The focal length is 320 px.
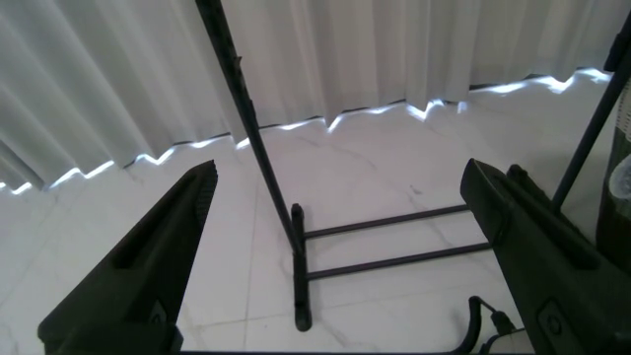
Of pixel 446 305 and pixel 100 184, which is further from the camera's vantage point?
pixel 100 184

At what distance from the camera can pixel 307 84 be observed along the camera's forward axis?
53.16 inches

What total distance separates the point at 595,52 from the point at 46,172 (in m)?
2.42

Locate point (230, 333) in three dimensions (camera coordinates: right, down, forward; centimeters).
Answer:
(-21.4, 39.7, 80.8)

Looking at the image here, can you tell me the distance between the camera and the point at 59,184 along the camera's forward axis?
1431 mm

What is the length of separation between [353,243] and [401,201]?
22.4 centimetres

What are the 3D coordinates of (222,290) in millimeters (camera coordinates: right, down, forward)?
(-261, 320, 905)

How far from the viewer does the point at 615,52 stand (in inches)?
23.80

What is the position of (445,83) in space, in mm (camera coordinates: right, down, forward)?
(556, -402, 1351)

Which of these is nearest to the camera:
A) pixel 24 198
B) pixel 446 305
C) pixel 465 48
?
pixel 446 305

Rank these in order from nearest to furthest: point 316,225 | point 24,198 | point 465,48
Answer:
point 316,225 → point 465,48 → point 24,198

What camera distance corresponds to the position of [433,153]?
3.884ft

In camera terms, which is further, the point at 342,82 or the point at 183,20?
the point at 342,82

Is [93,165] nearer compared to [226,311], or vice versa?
[226,311]

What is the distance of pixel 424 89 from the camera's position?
131.1 cm

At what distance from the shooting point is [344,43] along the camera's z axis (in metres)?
1.26

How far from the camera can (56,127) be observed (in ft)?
4.18

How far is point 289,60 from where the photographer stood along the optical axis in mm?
1279

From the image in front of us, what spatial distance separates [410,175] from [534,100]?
707 millimetres

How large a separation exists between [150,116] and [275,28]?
0.65m

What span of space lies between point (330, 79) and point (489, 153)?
0.67 metres

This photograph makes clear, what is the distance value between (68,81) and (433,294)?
1411mm

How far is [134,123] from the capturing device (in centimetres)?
130.7
